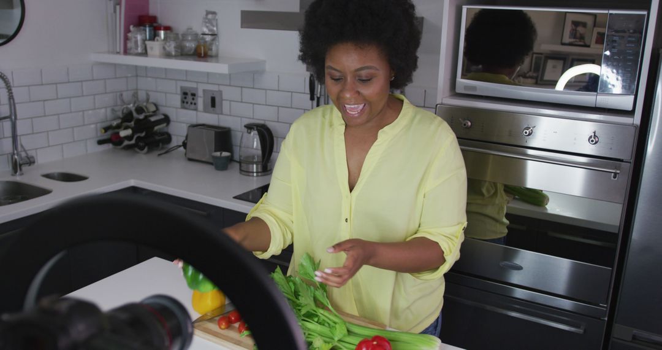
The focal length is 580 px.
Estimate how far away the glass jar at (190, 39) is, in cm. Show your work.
Edge pixels: (190, 27), (188, 55)
True size ≈ 15.7 cm
Size in the image = √((190 - 188)² + (55 - 27)²) = 28 px
Distance from the camera = focal length × true size / size in the image = 580 × 15.7 / 28 = 325.2 cm
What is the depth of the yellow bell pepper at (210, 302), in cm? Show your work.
Edge pixels: (191, 302), (225, 302)
True size ≈ 8.3 cm
Size in the image = 225 - 191 = 34 px
Distance from the camera = focal length × true size / size in the image = 580 × 8.3 / 34 = 141.6 cm
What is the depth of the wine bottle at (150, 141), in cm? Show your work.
Edge pixels: (134, 147), (171, 136)
True size ≈ 22.9 cm
Size in the image = √((171 - 134)² + (147 - 136)²) = 39 px
Distance from the camera = focal length × true size / size in the image = 580 × 22.9 / 39 = 340.6 cm
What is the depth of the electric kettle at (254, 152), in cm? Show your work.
Edge pixels: (259, 122), (253, 176)
True size ≈ 27.7 cm
Size in the image = √((259 - 253)² + (176 - 122)²) = 54 px
Distance from the camera = focal length × true size / size in the image = 580 × 27.7 / 54 = 297.5 cm
